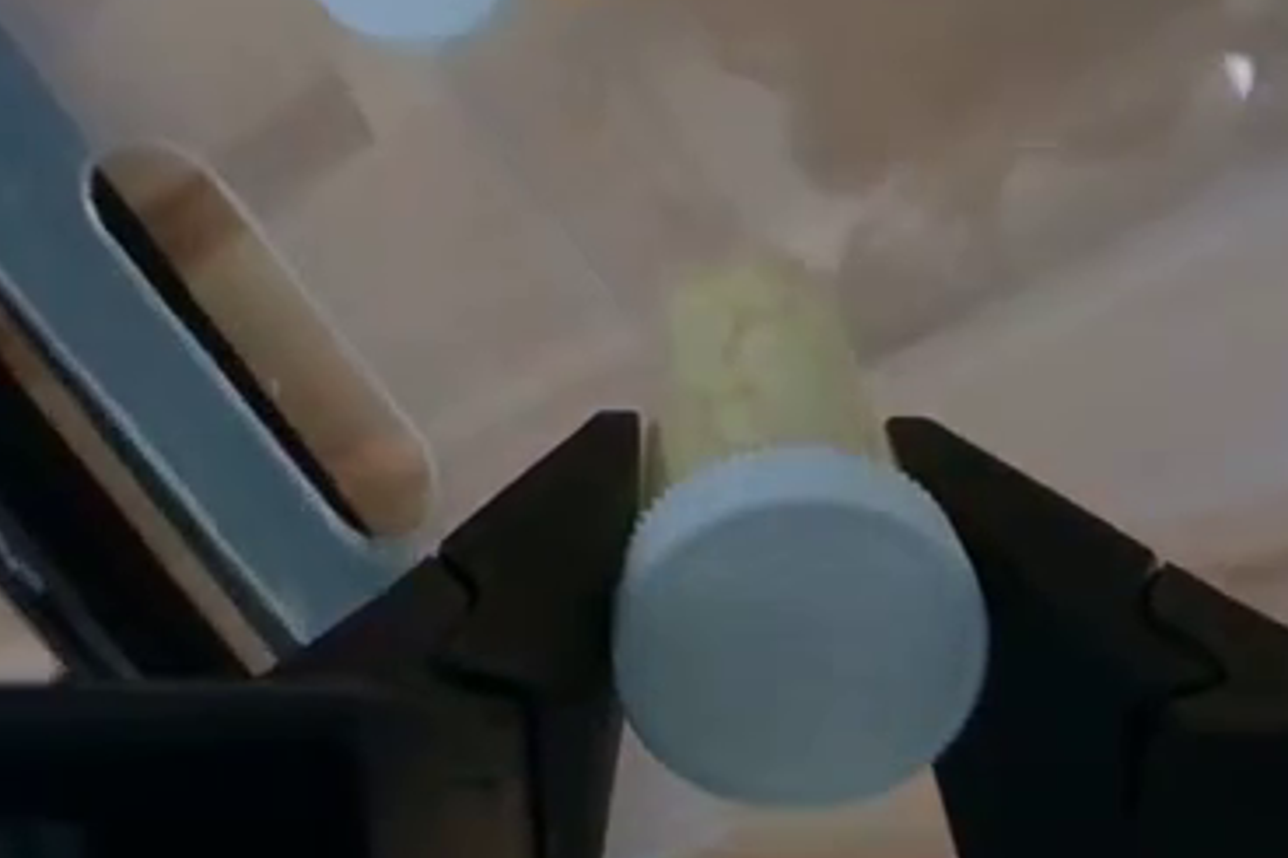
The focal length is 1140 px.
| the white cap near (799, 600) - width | 25 mm |
